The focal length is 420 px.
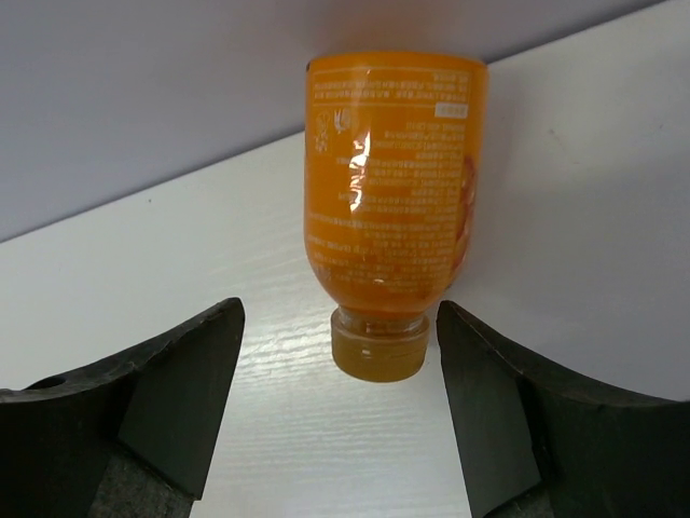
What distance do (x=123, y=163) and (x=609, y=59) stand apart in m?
0.21

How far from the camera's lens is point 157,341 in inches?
4.02

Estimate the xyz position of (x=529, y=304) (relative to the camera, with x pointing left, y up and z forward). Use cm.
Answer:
(-7.4, -2.1, 17.8)

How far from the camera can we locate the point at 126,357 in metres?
0.09

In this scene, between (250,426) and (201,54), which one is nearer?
(201,54)

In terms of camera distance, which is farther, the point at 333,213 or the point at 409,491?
the point at 409,491

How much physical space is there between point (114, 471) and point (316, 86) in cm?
11.4

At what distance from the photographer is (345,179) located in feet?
0.44

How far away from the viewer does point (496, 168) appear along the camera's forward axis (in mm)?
182

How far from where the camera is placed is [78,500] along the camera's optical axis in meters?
0.07

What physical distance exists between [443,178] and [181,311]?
6.47 inches

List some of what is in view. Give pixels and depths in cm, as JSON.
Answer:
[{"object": "orange bottle", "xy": [390, 205], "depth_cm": 13.2}, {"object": "back wall", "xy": [162, 97], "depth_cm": 14.6}]

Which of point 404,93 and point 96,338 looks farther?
point 96,338

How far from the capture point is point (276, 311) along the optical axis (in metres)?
0.21

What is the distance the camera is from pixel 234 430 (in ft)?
0.72

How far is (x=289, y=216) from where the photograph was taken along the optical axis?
0.684 feet

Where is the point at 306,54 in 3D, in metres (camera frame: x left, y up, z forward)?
(0.016, 0.068, 0.141)

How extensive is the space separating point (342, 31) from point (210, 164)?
0.11 meters
